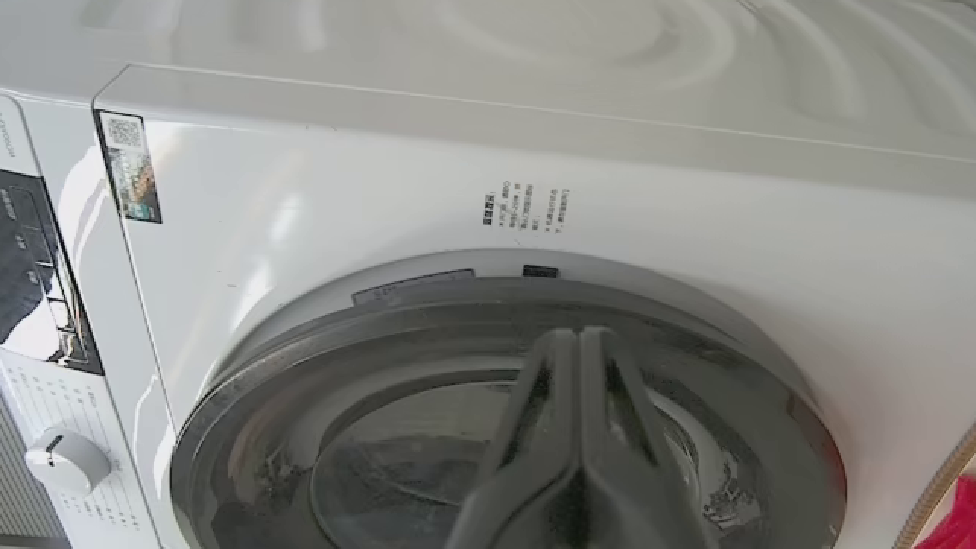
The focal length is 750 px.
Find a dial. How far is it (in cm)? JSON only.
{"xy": [67, 463], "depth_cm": 51.9}
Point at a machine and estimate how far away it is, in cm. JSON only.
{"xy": [572, 143], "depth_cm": 41.2}
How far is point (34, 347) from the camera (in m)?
0.477
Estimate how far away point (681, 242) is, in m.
0.424
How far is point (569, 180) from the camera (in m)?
0.406
